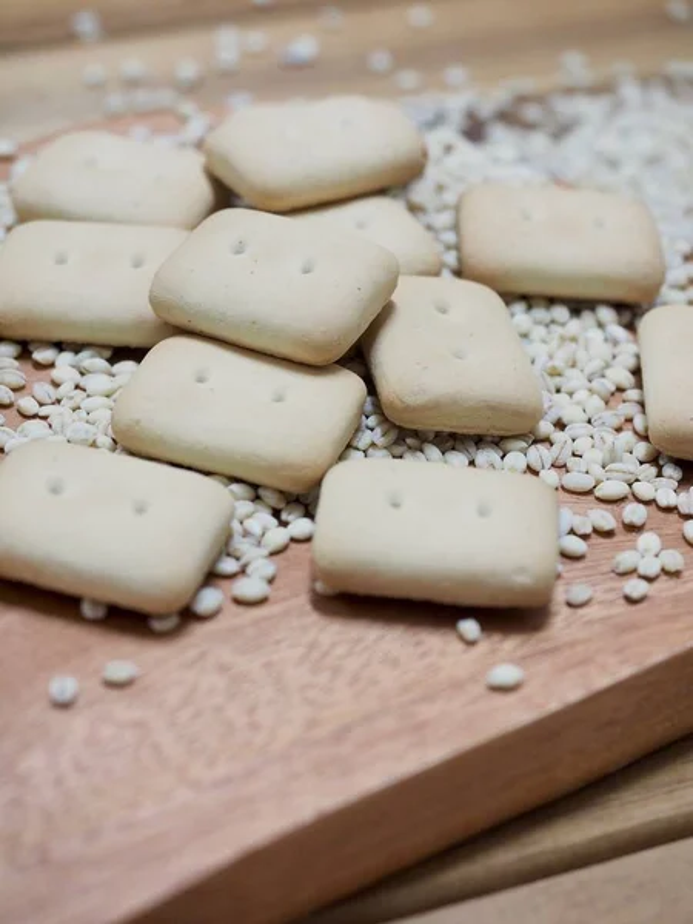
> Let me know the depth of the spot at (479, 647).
25.5 cm
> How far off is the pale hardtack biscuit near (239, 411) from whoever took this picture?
26.9 cm
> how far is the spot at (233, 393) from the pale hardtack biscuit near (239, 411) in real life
0.4 cm
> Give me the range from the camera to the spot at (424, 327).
28.6 cm
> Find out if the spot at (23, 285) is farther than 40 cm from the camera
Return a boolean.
false
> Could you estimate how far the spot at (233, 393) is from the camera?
27.2 cm
